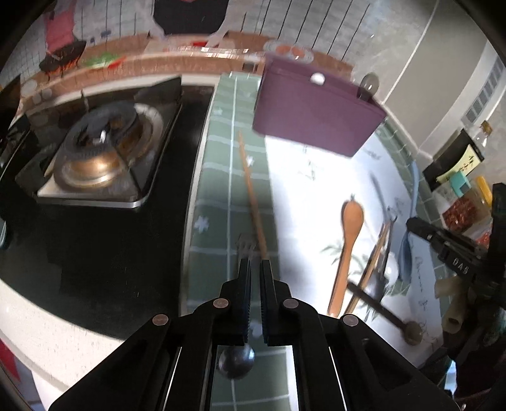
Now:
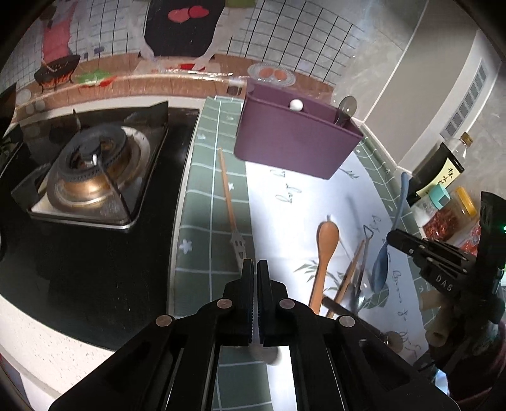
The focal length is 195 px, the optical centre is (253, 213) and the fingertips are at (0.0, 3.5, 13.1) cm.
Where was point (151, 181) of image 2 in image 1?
[163, 157]
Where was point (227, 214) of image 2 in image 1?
[246, 191]
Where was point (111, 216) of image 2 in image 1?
[120, 194]
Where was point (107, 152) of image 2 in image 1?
[117, 129]
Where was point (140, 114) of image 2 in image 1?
[151, 90]
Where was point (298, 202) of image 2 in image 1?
[321, 180]
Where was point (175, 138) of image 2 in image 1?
[190, 114]
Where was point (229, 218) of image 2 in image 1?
[249, 195]
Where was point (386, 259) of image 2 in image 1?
[409, 245]
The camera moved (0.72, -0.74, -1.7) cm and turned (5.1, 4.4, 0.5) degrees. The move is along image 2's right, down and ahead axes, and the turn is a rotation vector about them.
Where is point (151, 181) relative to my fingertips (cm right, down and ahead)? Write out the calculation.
In image 1: (163, 157)
Lens distortion: too large to triangulate
Depth by eye ≈ 22.2 cm
Right of the camera ≈ -13.2 cm
Down from the camera ≈ -4.1 cm
From the fingertips = (right, down, depth) - fingertips = (-13.2, -4.1, 22.2) - (0.0, 3.5, 13.1) = (-13.2, -7.6, 9.1) cm
Would closing now pinch that exact spot? no
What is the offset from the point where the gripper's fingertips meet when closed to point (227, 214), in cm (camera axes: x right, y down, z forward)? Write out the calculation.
In image 1: (246, 191)
Lens distortion: small
Without the rotation = (246, 191) rotated by (-5.1, -4.4, -0.5) degrees = (231, 209)
Parallax in y = 209 - 214 = -5 px, too small to triangulate
Depth by eye ≈ 23.1 cm
Right of the camera = (x - centre x) × depth / focal length = (227 - 253) × 23.1 / 195 = -3.1 cm
Down from the camera = (y - centre y) × depth / focal length = (214 - 213) × 23.1 / 195 = 0.1 cm
From the fingertips = (right, down, depth) - fingertips = (-3.1, 0.1, 23.1) - (0.0, 3.5, 13.1) = (-3.1, -3.4, 10.0) cm
Would closing now pinch that exact spot? no
